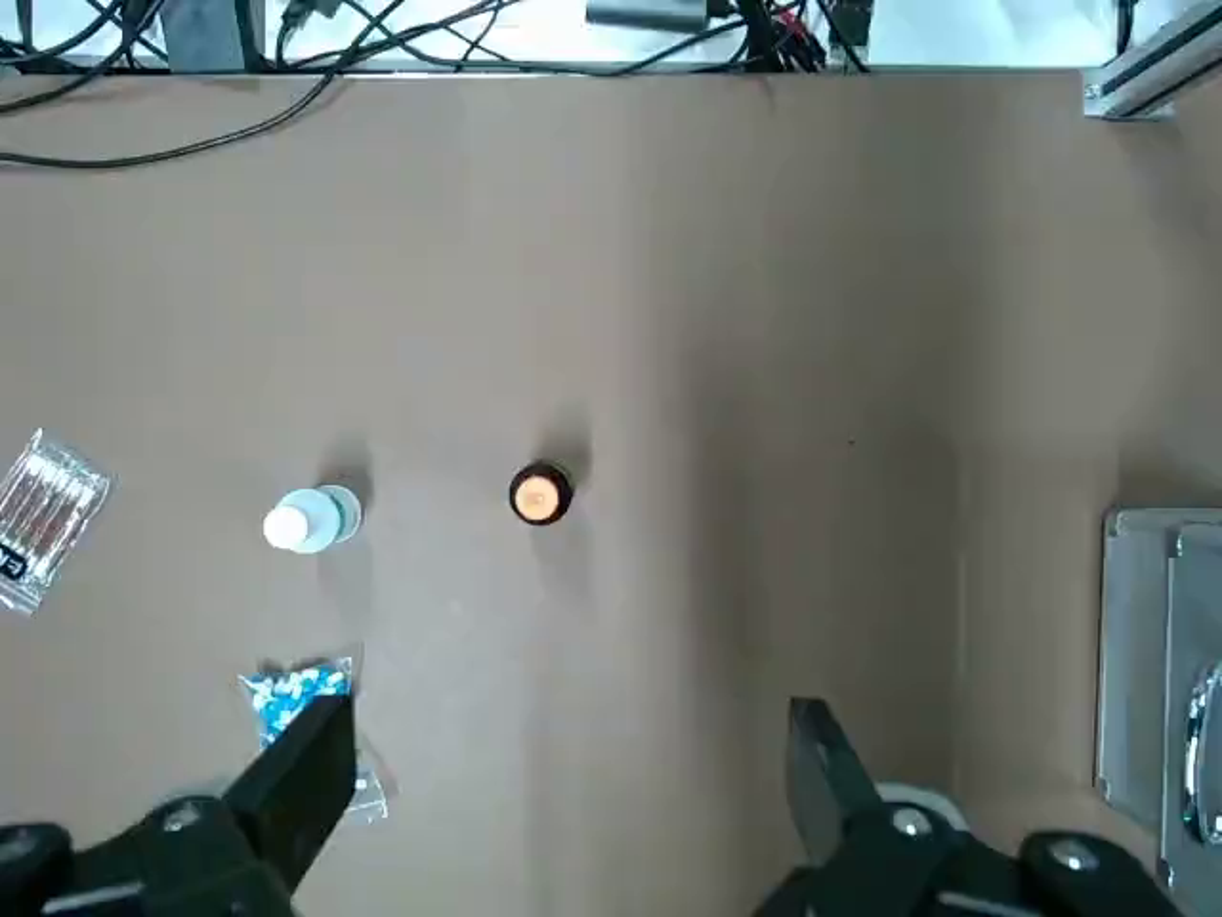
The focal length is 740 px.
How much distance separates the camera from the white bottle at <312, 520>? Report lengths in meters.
Looks like 0.507 meters.
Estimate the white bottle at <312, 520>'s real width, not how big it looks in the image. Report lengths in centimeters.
Close to 4.3 centimeters.
